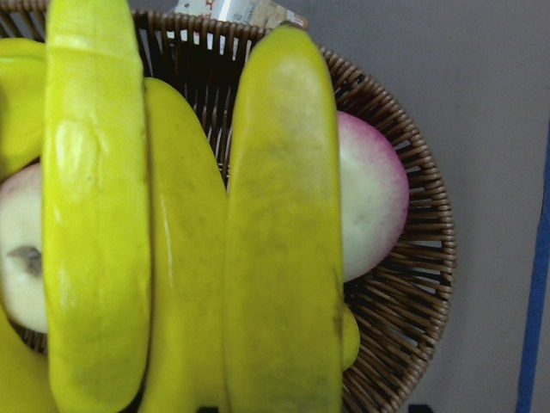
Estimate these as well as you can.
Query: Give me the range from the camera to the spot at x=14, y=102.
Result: 16.3 centimeters.
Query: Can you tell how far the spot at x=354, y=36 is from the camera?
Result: 23.1 centimeters.
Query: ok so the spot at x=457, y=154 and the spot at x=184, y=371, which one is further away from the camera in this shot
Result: The spot at x=457, y=154.
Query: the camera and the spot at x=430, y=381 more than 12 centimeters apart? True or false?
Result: True.
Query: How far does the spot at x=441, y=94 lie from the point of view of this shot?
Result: 23.5 centimeters.
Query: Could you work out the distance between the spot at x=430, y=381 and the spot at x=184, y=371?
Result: 18.1 centimeters.
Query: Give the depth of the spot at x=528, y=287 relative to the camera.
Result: 24.6 centimeters.
